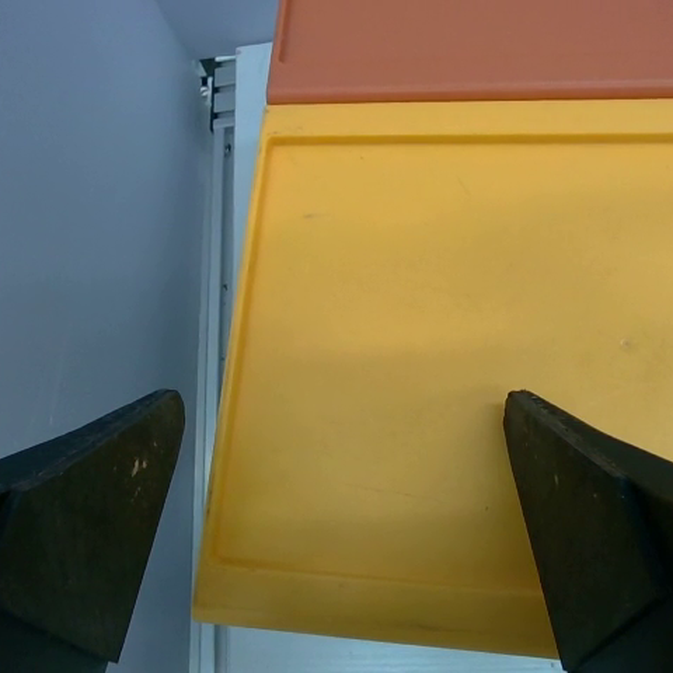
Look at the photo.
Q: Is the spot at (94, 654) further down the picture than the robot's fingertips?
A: yes
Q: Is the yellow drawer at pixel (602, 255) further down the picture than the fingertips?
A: no
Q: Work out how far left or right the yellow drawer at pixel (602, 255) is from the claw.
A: right: 7.7 centimeters
